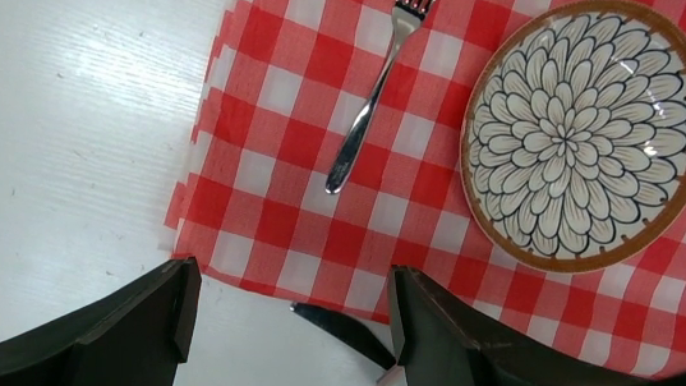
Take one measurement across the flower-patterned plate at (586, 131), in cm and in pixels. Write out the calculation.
Actual span: about 20.5 cm
Edges: (547, 269), (624, 0)
Span in the image = sqrt((624 - 547)^2 + (269 - 0)^2) = 280 px
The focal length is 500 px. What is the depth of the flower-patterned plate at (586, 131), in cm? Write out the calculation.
Distance from the camera = focal length * actual span / span in the image = 500 * 20.5 / 280 = 36.6 cm
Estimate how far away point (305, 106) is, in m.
0.373
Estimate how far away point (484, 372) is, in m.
0.075
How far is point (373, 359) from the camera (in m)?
0.433
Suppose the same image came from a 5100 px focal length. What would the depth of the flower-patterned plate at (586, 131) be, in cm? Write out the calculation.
Distance from the camera = focal length * actual span / span in the image = 5100 * 20.5 / 280 = 373.4 cm
